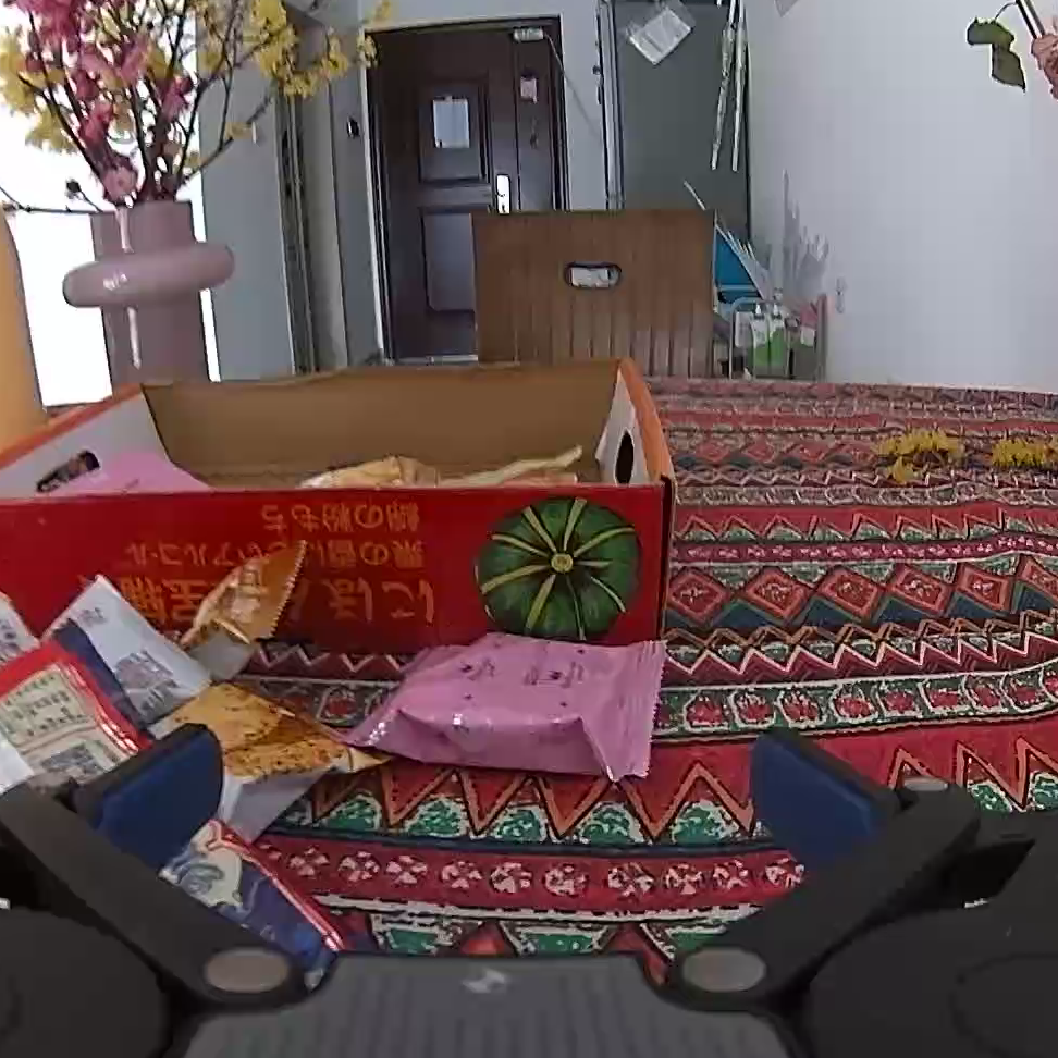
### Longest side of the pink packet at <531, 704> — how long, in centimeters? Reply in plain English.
About 8.1 centimetres.

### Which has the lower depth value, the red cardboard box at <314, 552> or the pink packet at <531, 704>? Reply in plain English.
The pink packet is nearer the lens.

